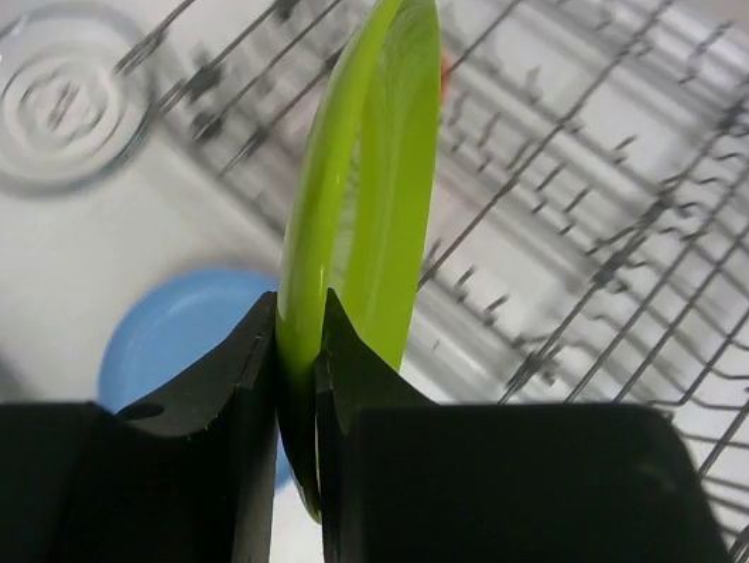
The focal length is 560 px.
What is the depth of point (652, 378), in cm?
46.1
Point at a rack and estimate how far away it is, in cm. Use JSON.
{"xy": [597, 260], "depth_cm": 48.6}
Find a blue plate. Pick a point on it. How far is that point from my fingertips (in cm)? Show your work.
Where the fingertips would meet: pixel (299, 301), depth ~ 14.9 cm
Blue plate: pixel (192, 310), depth ~ 49.5 cm
Ahead = object depth - fingertip depth = 49.5 - 14.9 = 34.6 cm
Right of the fingertips ~ -10.7 cm
Down from the fingertips ~ 5.3 cm
Distance = sqrt(ahead**2 + right**2 + down**2) = sqrt(34.6**2 + (-10.7)**2 + 5.3**2) = 36.6 cm
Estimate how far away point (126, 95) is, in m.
0.554
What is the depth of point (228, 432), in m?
0.071
